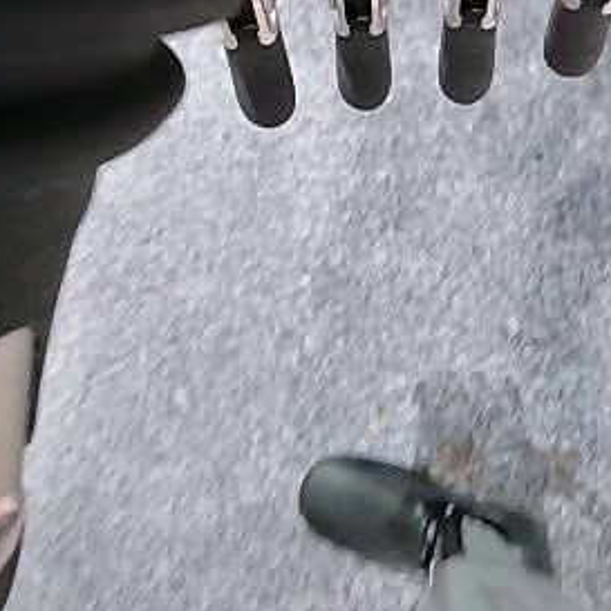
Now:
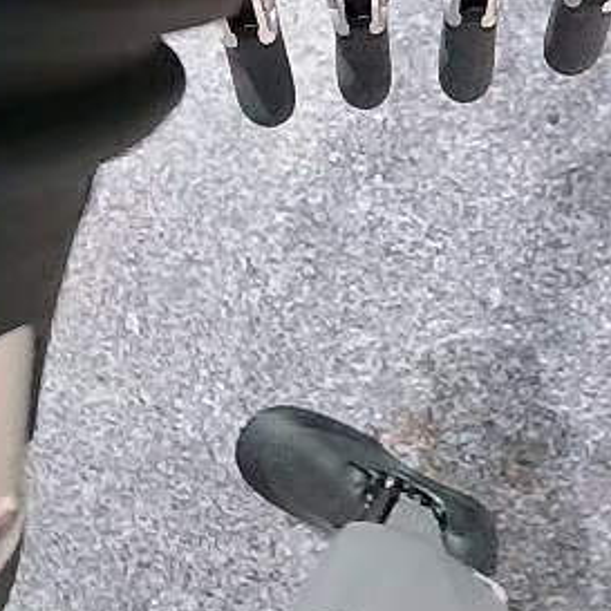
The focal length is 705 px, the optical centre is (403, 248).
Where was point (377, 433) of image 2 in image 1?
[425, 468]
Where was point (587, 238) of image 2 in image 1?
[585, 259]
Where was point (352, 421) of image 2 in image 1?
[400, 461]
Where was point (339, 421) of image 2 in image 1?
[387, 463]
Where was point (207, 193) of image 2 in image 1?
[233, 266]
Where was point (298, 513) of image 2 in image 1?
[370, 552]
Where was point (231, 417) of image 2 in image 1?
[289, 474]
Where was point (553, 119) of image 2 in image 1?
[538, 157]
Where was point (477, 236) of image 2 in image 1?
[488, 271]
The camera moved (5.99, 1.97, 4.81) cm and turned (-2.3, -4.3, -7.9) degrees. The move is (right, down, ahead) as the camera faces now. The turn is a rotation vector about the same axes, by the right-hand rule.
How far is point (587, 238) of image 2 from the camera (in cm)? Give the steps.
Match in image 1: (585, 259)
Lens distortion: small
With the camera's turn undone = (585, 259) rotated by (2.3, 4.3, 7.9) degrees = (641, 260)
Shift in x = 641 - 587 = 54 px
Pixels from centre = 641 - 403 = 238 px
Depth = (focal length * move right - pixels from centre * move ahead) / shift = (705 * 5.99 - 238 * 4.81) / 54 = (4222.95 - 1144.78) / 54 = 3078.17 / 54 = 57.0 cm
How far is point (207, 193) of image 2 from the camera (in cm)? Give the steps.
Match in image 1: (233, 266)
Lens distortion: small
With the camera's turn undone = (233, 266) rotated by (2.3, 4.3, 7.9) degrees = (289, 218)
Shift in x = 289 - 207 = 82 px
Pixels from centre = 289 - 403 = -114 px
Depth = (focal length * move right - pixels from centre * move ahead) / shift = (705 * 5.99 - (-114) * 4.81) / 82 = (4222.95 - (-548.34)) / 82 = 4771.29 / 82 = 58.2 cm
